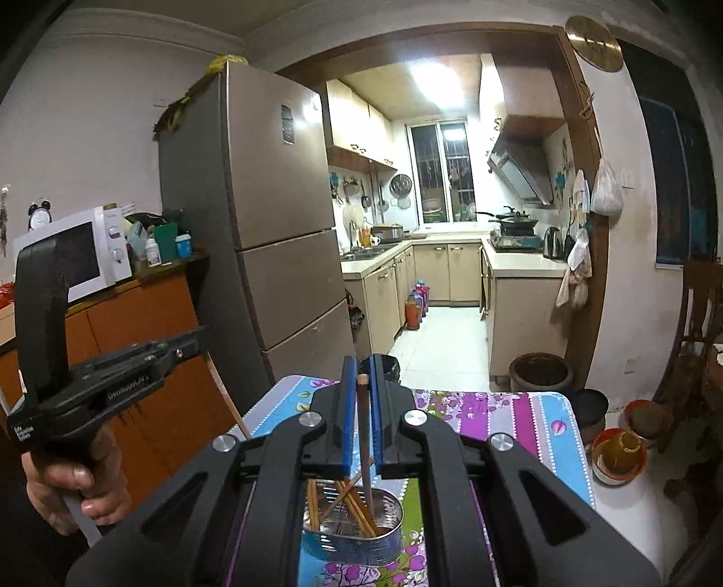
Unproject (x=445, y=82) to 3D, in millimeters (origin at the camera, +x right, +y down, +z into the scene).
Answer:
(758, -1988, 1900)

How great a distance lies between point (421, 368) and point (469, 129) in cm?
286.4

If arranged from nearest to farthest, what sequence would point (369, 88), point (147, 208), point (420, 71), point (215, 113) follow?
point (215, 113)
point (147, 208)
point (420, 71)
point (369, 88)

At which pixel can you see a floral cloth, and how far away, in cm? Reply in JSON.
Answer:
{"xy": [520, 420], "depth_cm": 48.8}

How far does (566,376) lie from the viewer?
3.853ft

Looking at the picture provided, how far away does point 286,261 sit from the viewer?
0.99 metres

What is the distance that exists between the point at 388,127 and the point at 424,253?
5.316 ft

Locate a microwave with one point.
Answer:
(86, 252)

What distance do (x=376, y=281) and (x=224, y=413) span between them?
136.1cm

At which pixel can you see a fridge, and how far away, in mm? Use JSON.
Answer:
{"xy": [279, 216], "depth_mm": 943}

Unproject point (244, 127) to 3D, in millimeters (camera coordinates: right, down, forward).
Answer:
(-399, -574, 740)

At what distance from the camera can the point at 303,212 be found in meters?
1.07

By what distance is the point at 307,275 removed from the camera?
3.614 ft

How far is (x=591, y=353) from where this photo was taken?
42.76 inches

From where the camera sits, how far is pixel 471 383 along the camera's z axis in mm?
1773

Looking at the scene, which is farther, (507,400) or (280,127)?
(280,127)

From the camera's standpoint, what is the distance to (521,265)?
1447mm

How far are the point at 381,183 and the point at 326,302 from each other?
8.593 ft

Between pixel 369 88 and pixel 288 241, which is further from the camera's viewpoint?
pixel 369 88

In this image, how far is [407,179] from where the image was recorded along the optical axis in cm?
321.9
